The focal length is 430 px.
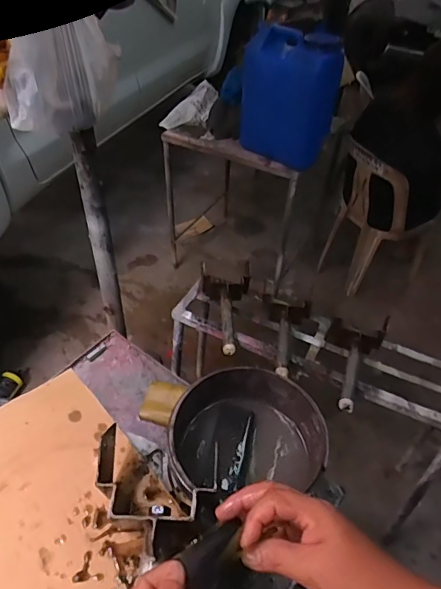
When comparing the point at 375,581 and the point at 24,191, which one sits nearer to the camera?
the point at 375,581

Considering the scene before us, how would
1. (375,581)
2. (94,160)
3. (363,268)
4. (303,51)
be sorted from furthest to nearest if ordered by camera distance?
(363,268) > (303,51) > (94,160) > (375,581)

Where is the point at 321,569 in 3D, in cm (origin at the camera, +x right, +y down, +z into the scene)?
(7.8, 21.3, 33.5)

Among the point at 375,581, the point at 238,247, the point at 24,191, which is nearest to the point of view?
the point at 375,581

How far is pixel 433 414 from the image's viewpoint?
1048 millimetres

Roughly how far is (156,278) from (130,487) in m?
1.733

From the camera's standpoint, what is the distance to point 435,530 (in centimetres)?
142.1

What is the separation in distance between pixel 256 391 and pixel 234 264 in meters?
1.711

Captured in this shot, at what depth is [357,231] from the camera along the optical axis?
6.956 ft

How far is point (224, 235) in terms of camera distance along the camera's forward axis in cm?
245.4

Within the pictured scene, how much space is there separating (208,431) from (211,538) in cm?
28.6

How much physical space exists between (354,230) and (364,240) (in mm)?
79

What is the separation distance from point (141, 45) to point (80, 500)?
7.458ft

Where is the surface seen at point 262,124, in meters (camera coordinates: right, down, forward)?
(0.156, -0.631, 1.595)

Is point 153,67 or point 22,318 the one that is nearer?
point 22,318

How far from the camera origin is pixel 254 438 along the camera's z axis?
697mm

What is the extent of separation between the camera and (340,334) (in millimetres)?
1177

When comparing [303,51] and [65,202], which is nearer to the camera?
[303,51]

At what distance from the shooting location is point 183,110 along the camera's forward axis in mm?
1872

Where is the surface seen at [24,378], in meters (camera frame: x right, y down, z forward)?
(-0.803, 0.344, 1.767)

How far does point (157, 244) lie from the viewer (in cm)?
252.9

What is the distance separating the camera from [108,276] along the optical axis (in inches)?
53.83

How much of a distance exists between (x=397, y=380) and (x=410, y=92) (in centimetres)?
103.7
